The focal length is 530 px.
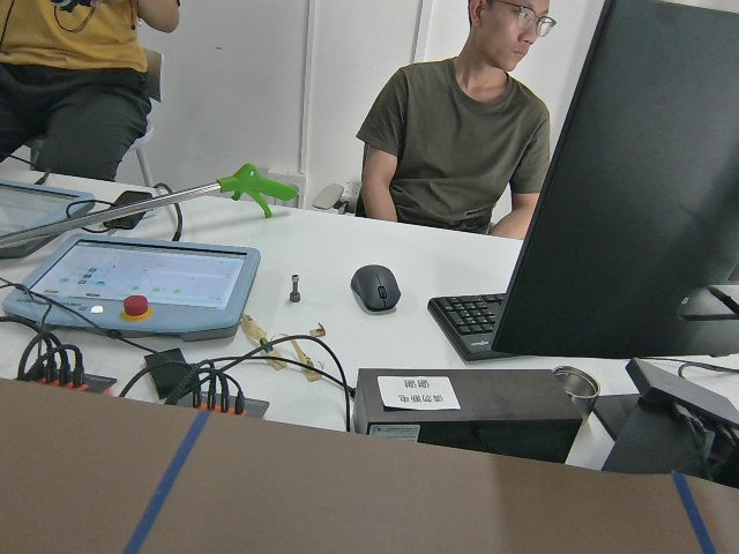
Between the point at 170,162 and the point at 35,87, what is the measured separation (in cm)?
104.8

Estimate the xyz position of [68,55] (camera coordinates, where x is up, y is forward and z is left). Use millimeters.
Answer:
(556, 1348, 765)

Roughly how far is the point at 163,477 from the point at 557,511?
297 mm

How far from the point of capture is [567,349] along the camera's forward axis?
1.723 feet

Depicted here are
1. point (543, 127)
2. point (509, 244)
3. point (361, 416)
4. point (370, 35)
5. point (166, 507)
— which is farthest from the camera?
point (370, 35)

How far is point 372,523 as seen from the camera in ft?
1.25

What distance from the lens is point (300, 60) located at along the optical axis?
2127mm

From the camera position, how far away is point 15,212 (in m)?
0.89

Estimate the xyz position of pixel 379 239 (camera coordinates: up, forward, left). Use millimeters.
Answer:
(68, 1019, -16)

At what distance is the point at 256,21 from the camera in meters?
2.07

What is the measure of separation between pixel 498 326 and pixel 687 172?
0.20 m

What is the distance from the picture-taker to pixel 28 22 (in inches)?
50.87

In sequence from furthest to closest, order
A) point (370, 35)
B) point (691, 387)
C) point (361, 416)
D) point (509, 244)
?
point (370, 35) > point (509, 244) > point (691, 387) > point (361, 416)

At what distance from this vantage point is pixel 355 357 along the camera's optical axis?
70.7 cm

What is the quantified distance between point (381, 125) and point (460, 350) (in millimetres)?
841

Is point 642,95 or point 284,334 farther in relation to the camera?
point 284,334

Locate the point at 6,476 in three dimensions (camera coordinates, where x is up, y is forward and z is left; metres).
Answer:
(-0.143, 0.378, 0.260)

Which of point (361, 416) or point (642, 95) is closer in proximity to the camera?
point (642, 95)

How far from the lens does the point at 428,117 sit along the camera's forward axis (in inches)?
54.53

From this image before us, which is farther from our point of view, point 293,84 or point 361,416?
point 293,84

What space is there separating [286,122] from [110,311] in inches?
67.78

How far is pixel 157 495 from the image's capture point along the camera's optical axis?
0.38 m

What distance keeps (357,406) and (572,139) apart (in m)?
0.35
